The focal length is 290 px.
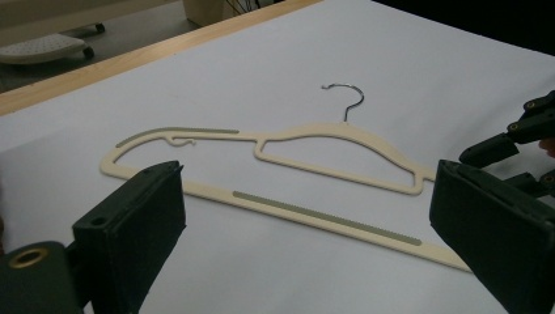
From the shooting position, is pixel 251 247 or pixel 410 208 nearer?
pixel 251 247

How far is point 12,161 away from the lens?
0.267 meters

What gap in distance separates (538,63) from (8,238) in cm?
61.7

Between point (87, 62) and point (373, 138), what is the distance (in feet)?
5.872

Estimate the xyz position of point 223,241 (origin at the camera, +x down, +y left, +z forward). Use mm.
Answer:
(63, 41, 212)

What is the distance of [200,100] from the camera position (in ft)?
1.095

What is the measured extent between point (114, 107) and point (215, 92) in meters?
0.115

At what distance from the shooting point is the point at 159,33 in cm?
182.9

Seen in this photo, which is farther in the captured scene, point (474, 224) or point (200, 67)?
point (200, 67)

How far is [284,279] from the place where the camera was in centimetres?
19.3

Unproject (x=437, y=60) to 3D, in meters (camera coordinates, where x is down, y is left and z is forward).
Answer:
(-0.135, -0.224, 0.395)

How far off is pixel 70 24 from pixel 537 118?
1.490 metres

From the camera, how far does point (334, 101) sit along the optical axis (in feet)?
1.087

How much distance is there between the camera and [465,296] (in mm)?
186

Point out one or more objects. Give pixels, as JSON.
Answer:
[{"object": "hanger", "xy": [322, 220]}]

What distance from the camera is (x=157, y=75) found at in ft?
1.215

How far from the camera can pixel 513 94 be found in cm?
34.0

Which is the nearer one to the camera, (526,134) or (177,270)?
(177,270)
